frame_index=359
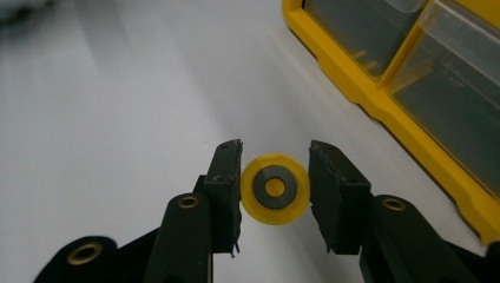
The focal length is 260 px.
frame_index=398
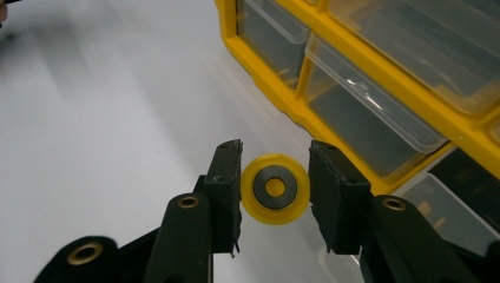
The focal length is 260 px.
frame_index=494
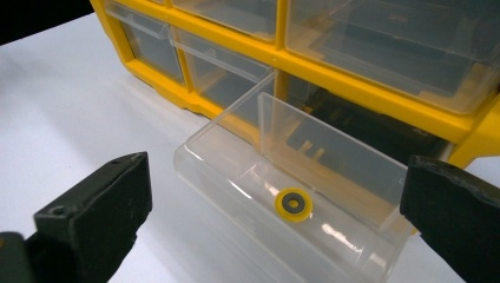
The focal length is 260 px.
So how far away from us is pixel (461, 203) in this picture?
It's roughly 6.1 cm from the lens.

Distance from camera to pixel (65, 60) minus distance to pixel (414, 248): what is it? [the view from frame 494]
It's 20.5 cm farther away.

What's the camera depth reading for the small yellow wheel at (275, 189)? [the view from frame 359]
8.8 cm from the camera.

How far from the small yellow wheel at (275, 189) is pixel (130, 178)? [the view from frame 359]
approx 15.9 cm

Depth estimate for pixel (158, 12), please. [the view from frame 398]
The camera is 38.1 cm from pixel (158, 12).

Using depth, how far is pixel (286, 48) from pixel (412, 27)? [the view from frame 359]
About 12.7 cm apart.

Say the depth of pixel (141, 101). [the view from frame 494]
About 33.6 cm.

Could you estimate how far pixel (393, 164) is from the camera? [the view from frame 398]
It's 20.3 cm away.

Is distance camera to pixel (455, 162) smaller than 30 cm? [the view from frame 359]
Yes

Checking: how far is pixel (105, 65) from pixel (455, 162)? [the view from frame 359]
Approximately 32.4 cm.

